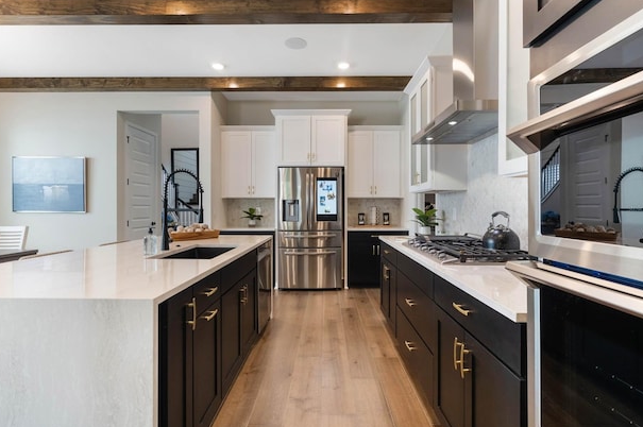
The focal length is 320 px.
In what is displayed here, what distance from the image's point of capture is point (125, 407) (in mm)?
1077

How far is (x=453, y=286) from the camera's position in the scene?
1403mm

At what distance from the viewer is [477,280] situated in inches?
51.4

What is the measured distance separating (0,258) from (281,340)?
2542 millimetres

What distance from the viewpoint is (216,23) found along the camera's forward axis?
294 centimetres

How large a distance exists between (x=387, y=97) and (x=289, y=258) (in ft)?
9.96

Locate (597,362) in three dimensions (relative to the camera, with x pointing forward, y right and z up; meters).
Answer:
(0.63, 0.55, -0.29)

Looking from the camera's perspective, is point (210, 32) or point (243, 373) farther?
point (210, 32)

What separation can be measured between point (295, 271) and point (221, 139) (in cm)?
240

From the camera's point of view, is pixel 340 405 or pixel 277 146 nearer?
pixel 340 405

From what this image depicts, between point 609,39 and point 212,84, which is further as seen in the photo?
point 212,84

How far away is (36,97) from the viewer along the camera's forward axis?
473 cm

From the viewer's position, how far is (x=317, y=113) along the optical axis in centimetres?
476

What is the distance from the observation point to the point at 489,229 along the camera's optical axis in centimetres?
191

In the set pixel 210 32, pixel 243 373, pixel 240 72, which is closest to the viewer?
pixel 243 373

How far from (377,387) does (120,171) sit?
4.73 metres

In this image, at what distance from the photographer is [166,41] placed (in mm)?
3572

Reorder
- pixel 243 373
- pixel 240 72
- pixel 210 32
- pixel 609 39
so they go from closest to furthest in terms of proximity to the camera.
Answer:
pixel 609 39
pixel 243 373
pixel 210 32
pixel 240 72

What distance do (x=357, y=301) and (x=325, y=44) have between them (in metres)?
3.13

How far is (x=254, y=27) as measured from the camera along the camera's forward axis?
324 cm

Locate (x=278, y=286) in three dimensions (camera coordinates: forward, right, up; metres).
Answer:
(4.67, -0.62, -1.06)

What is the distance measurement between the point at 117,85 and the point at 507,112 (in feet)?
16.9

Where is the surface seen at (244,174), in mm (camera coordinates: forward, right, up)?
(5098, -1220, 622)
